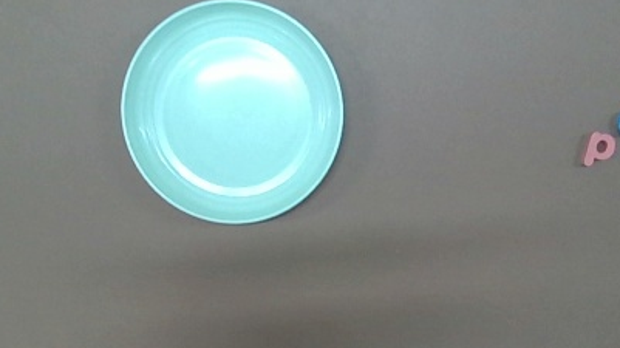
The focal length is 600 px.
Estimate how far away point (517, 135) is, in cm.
55.8
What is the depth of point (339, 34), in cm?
54.3
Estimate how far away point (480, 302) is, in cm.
58.5
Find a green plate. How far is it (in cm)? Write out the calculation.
Pixel: (232, 105)
Edge pixels: (232, 0), (232, 223)
Apparent size = 223 - 0 = 223 px
True size ≈ 19.7 cm
Distance = focal length * true size / apparent size = 600 * 19.7 / 223 = 53.0 cm
